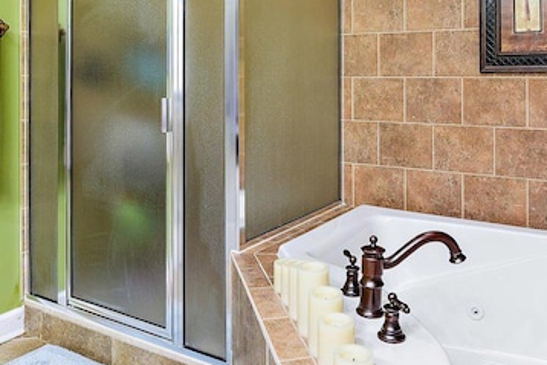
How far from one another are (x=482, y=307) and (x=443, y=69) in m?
1.00

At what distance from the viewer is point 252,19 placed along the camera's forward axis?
1942 millimetres

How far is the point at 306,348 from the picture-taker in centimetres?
137

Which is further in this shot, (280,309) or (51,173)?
(51,173)

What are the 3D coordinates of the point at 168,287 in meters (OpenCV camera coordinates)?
(-0.40, 0.40, 2.15)

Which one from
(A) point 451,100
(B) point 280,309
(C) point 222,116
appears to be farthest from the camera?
(A) point 451,100

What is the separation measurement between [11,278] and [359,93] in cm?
190

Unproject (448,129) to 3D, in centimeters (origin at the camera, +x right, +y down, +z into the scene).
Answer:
(78, -24, 231)

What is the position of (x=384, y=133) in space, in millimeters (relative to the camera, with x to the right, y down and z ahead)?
(528, -235, 2487)

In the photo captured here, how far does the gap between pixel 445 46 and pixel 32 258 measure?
2.20 meters

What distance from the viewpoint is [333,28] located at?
2488 millimetres

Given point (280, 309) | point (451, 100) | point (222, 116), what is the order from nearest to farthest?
point (280, 309), point (222, 116), point (451, 100)

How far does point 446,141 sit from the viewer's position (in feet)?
7.61

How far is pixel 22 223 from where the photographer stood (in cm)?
270

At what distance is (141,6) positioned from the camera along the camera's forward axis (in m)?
2.12

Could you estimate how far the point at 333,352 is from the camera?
1240mm

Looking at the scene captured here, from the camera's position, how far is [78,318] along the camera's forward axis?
2483 mm

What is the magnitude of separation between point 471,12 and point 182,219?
148 cm

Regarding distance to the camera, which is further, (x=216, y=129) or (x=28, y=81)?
(x=28, y=81)

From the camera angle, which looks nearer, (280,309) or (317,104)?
(280,309)

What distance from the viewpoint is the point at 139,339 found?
2.26 metres

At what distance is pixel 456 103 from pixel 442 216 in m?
0.51

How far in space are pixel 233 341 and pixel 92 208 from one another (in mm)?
910
